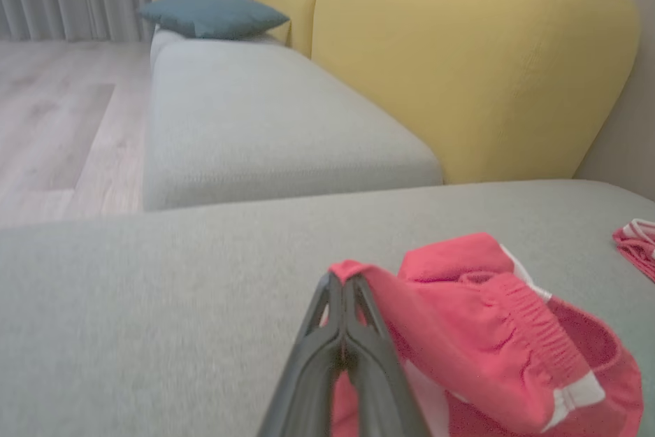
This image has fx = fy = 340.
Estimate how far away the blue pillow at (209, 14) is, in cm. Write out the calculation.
Real size ≈ 63.3 cm
Opposite edges: (139, 12), (288, 18)
Apparent size = sqrt((288 - 139)^2 + (18 - 12)^2) = 149 px
Distance from the camera = focal length * real size / apparent size = 340 * 63.3 / 149 = 144.4 cm
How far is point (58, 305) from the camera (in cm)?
25.7
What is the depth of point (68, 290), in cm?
27.0
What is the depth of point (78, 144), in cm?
126.3
